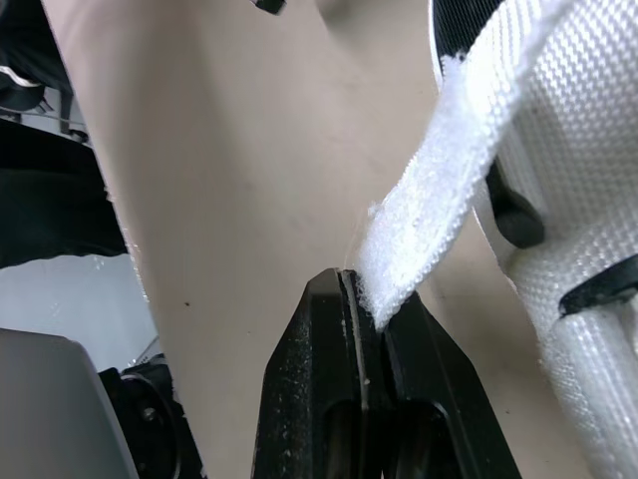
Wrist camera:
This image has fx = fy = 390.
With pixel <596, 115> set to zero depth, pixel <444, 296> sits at 5.7cm.
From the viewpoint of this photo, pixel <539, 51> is 6.4cm away.
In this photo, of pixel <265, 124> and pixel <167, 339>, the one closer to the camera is pixel <265, 124>.
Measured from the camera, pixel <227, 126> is 18.3cm away.
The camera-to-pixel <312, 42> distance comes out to 15.9cm.
